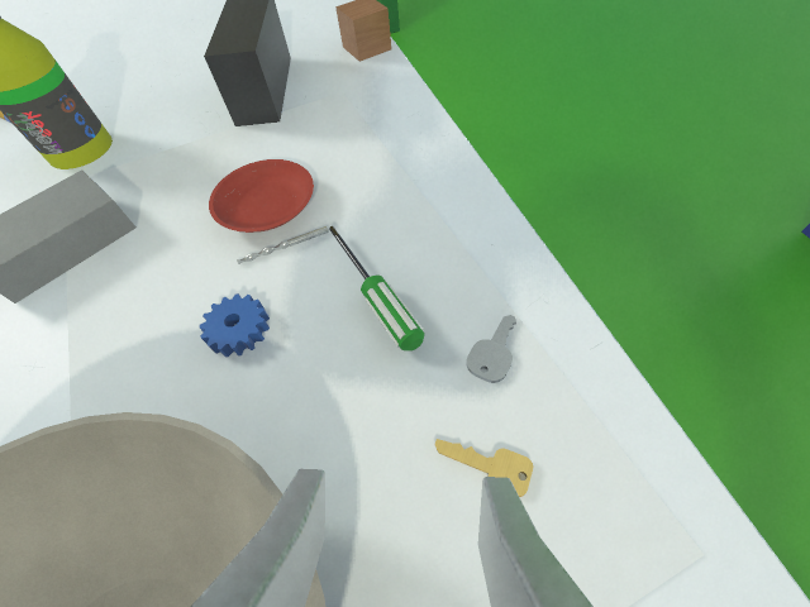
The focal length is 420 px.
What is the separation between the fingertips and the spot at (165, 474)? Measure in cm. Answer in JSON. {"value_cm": 11.8}
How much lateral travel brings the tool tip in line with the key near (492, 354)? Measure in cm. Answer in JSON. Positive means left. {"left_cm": -4.6}
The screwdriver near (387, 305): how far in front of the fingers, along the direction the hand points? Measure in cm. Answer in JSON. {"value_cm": 11.7}
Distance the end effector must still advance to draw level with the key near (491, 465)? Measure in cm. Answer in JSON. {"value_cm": 6.7}
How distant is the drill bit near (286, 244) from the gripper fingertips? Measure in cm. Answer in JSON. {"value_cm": 20.4}
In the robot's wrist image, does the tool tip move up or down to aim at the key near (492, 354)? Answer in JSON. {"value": "up"}
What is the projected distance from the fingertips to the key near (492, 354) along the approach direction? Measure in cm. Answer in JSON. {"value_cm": 10.6}
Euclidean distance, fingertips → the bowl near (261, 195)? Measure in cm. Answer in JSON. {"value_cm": 25.7}
